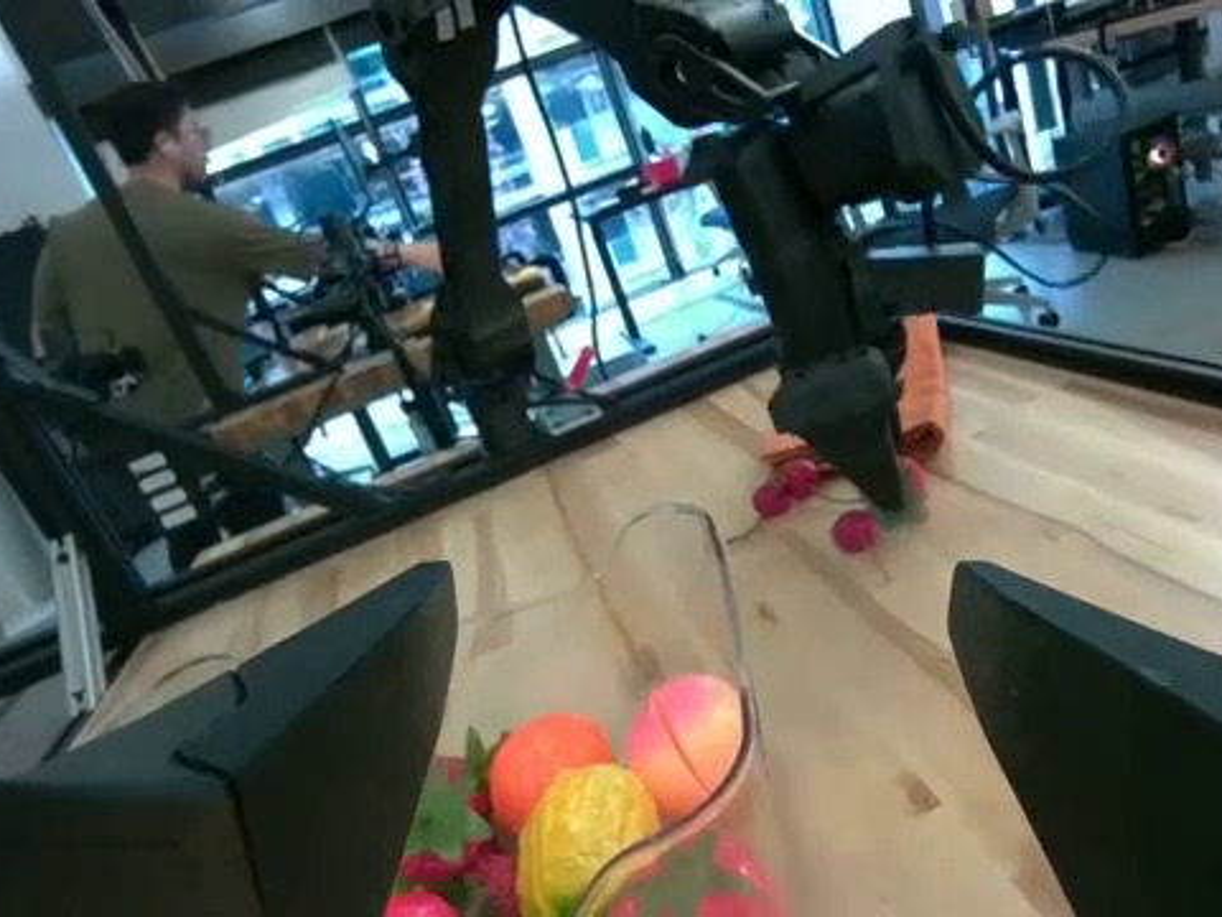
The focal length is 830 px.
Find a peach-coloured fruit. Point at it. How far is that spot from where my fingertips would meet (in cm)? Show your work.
Where the fingertips would meet: at (728, 597), depth: about 10.9 cm
Peach-coloured fruit: at (688, 722), depth: about 30.3 cm
Forward = object depth - fingertip depth = 30.3 - 10.9 = 19.4 cm
Right of the fingertips: about 0.4 cm
Down from the fingertips: about 7.9 cm
Distance = sqrt(forward^2 + right^2 + down^2) = sqrt(19.4^2 + 0.4^2 + 7.9^2) = 21.0 cm
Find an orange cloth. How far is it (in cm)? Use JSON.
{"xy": [925, 396], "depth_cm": 57.3}
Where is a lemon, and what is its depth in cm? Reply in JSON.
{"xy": [591, 816], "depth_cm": 27.2}
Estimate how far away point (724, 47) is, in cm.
39.1
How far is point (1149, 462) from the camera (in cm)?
43.2
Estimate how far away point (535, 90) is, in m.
3.607
